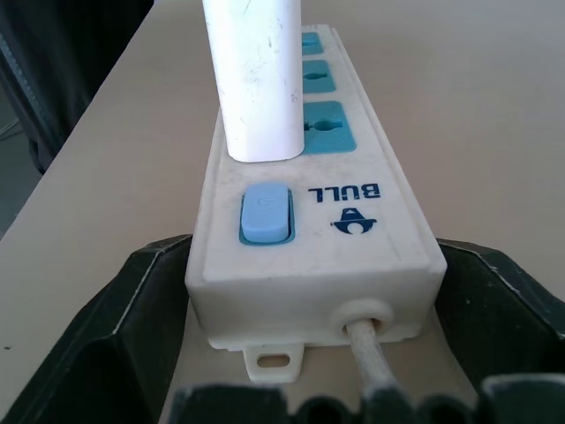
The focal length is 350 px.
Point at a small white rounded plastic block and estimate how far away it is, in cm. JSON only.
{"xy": [256, 43], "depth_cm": 7.5}
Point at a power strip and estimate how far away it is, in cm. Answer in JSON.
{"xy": [357, 256], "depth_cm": 7.2}
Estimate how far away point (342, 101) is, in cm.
12.0
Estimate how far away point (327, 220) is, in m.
0.080
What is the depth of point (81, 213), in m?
0.135
